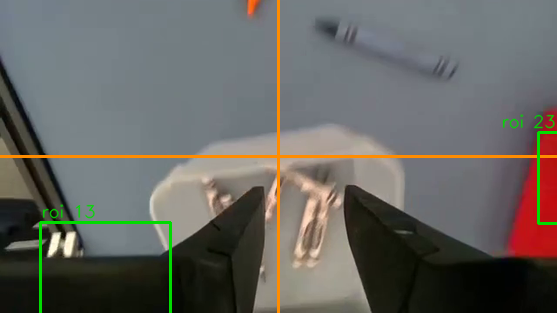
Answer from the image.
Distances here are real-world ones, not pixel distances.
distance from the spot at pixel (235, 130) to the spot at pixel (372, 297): 0.139 meters
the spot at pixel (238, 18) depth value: 0.167 meters
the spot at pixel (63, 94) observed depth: 0.185 meters
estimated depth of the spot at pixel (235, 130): 0.195 meters
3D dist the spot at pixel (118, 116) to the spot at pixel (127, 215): 0.081 meters
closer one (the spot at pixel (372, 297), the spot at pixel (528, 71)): the spot at pixel (372, 297)
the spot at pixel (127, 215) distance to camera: 0.223 meters
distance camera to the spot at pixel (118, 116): 0.191 meters
